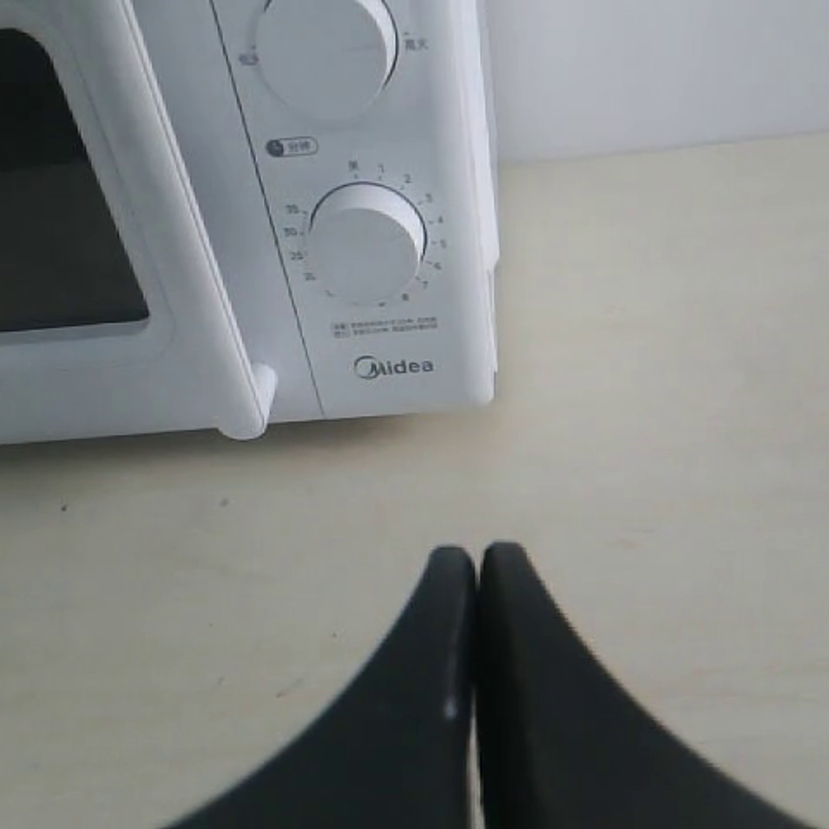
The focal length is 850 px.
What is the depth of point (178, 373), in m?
0.375
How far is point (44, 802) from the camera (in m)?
0.283
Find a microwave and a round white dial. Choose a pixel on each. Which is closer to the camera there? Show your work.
Microwave: pixel (215, 211), depth ≈ 33.8 cm
Round white dial: pixel (325, 50), depth ≈ 28.4 cm
Comparison: 28.4 < 33.8
Closer: round white dial
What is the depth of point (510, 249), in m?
0.565
